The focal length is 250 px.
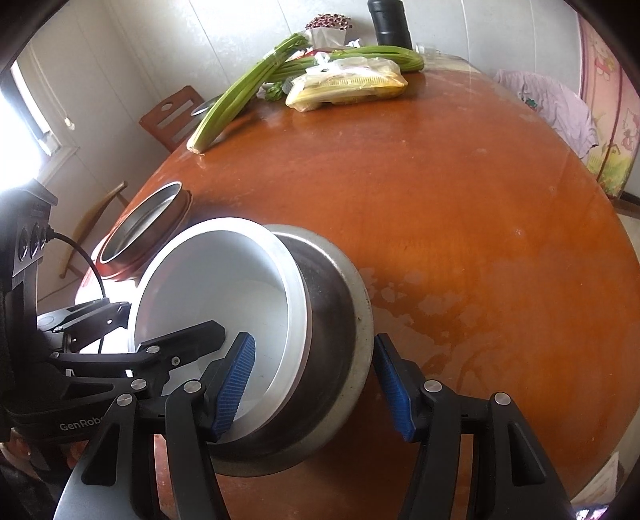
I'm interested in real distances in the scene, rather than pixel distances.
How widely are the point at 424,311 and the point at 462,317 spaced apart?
25mm

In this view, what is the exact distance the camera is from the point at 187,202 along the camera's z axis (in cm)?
23.9

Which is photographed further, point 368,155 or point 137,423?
point 368,155

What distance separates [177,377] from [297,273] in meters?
0.099

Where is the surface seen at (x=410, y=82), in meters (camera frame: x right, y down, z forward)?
(0.203, -0.409, 0.380)

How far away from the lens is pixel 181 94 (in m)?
0.901

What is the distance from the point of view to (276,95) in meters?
0.480

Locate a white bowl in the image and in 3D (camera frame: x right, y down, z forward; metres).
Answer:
(216, 288), at (-0.062, 0.009, 0.146)

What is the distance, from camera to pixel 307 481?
0.103 metres

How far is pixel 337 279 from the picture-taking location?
11.6 centimetres

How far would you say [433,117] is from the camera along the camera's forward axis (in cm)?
27.0

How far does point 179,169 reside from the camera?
40.9 cm

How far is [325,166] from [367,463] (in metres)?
0.268

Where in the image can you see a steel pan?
(140, 228)

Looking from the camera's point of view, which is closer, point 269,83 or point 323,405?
point 323,405

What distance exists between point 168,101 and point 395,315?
1.403 m

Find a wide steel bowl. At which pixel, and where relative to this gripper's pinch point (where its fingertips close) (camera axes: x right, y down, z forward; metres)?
(352, 340), offset (0.014, -0.009, -0.030)

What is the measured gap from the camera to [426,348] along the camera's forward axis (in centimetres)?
12.9

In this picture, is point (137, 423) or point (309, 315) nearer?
point (137, 423)

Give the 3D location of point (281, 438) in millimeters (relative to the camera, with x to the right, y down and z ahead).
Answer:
(-15, 70, 87)
